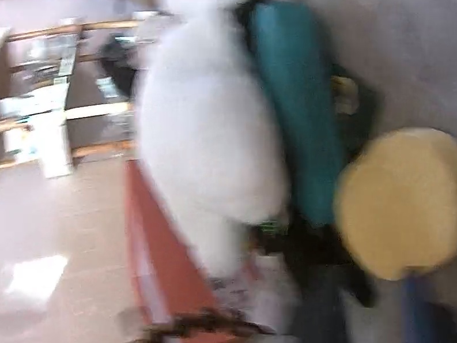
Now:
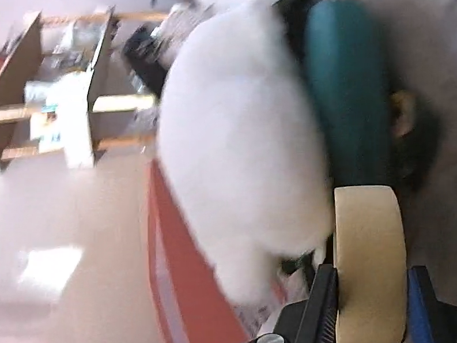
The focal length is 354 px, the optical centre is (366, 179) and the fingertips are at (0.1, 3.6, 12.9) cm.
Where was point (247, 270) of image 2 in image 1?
[219, 246]
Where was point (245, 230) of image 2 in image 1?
[214, 209]
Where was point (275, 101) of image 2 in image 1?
[235, 93]
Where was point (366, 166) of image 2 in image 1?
[316, 141]
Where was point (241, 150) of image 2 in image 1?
[208, 139]
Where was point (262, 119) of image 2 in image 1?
[225, 110]
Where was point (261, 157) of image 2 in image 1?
[226, 143]
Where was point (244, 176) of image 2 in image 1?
[213, 161]
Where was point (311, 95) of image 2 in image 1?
[265, 85]
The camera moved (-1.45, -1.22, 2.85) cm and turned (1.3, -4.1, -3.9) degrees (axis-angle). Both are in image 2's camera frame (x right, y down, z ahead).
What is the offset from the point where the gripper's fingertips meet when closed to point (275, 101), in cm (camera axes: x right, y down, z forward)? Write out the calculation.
Match in image 1: (235, 93)
Lens distortion: too large to triangulate
Depth by eye ~ 16.5 cm
Right of the camera ~ -4.4 cm
Down from the camera ~ -3.8 cm
Offset = (right, down, depth) - fingertips = (-4.4, -3.8, 16.5) - (0.1, 3.6, 12.9) = (-4.5, -7.4, 3.6) cm
If I closed now, would that point be between the fingertips? no
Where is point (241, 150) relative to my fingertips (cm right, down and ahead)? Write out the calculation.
Match in image 1: (208, 139)
Lens distortion: too large to triangulate
Depth by eye ~ 16.3 cm
Right of the camera ~ -6.1 cm
Down from the camera ~ -1.4 cm
Offset = (right, down, depth) - fingertips = (-6.1, -1.4, 16.3) - (0.1, 3.6, 12.9) = (-6.2, -5.0, 3.4) cm
If I closed now, would that point be between the fingertips? no
